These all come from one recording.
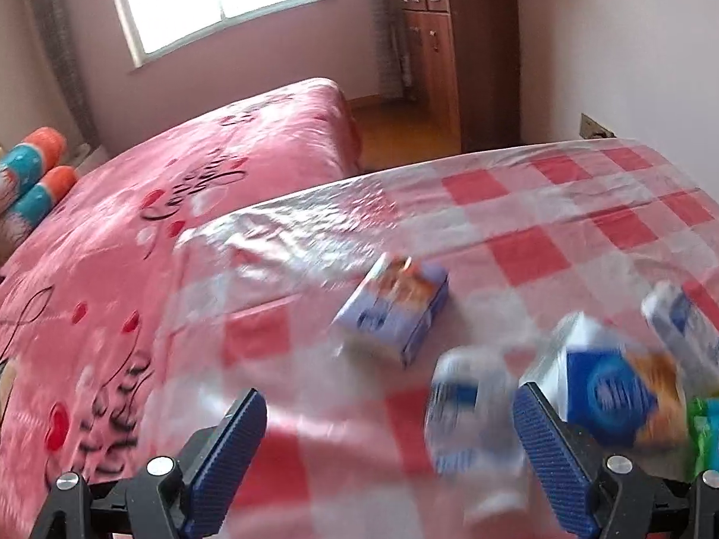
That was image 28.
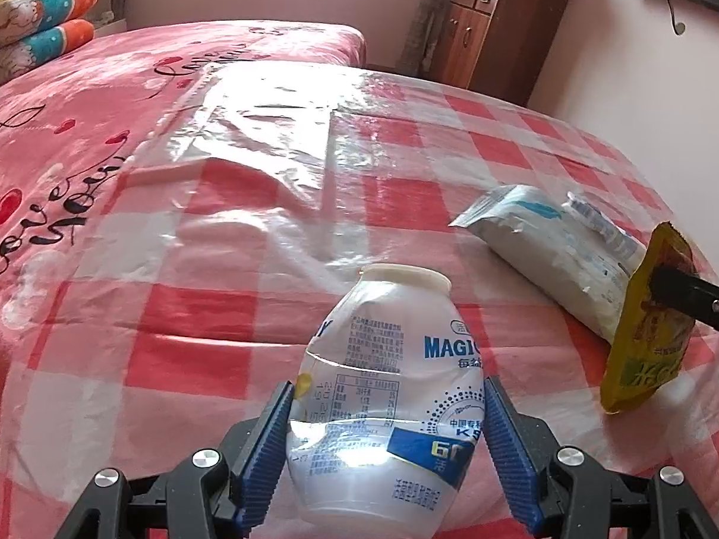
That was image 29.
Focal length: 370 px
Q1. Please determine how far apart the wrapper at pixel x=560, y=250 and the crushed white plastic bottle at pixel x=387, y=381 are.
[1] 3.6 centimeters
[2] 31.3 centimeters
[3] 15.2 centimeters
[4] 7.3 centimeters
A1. [3] 15.2 centimeters

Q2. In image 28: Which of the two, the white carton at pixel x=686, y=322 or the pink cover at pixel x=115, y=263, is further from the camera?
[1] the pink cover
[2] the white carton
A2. [1] the pink cover

